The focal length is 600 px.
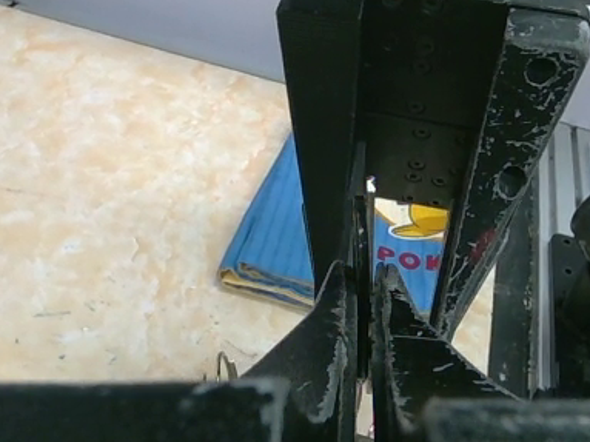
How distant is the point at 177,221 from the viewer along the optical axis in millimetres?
547

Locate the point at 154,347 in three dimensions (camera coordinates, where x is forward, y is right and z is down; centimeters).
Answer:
(45.8, -10.1, 9.2)

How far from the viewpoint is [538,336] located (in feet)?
1.63

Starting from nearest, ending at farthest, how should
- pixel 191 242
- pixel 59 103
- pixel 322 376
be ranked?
pixel 322 376 < pixel 191 242 < pixel 59 103

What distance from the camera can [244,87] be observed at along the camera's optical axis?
27.67 inches

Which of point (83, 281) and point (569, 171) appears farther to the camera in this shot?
point (569, 171)

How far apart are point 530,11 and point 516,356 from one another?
16.64 inches

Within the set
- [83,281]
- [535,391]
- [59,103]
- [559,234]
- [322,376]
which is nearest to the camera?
[322,376]

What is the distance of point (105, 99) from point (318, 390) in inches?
24.93

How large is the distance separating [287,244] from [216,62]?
318mm

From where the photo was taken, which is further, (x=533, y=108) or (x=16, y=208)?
(x=16, y=208)

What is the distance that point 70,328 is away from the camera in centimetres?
46.2

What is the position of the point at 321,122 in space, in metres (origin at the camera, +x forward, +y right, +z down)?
(0.164, 0.007, -0.027)

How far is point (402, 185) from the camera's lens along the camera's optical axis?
183mm

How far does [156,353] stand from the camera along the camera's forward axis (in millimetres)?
455

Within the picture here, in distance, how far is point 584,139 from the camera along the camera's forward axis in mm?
706

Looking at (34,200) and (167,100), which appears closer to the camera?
(34,200)

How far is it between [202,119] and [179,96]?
0.05 m

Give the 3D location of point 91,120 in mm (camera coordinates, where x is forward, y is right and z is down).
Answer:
(630, -203, -101)

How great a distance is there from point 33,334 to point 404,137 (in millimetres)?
375

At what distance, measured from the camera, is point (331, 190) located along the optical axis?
172mm

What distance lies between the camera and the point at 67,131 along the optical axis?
61.4 cm

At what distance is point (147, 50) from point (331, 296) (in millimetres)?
675
